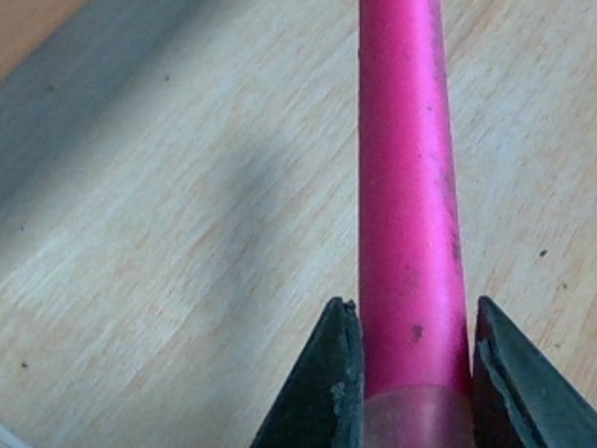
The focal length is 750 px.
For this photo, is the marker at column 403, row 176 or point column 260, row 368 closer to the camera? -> the marker at column 403, row 176
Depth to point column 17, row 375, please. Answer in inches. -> 8.9 in
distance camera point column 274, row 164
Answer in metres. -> 0.263 m
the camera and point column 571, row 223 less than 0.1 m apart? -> no
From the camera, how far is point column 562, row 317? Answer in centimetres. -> 23.8 cm
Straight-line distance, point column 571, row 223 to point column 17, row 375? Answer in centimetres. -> 18.4 cm
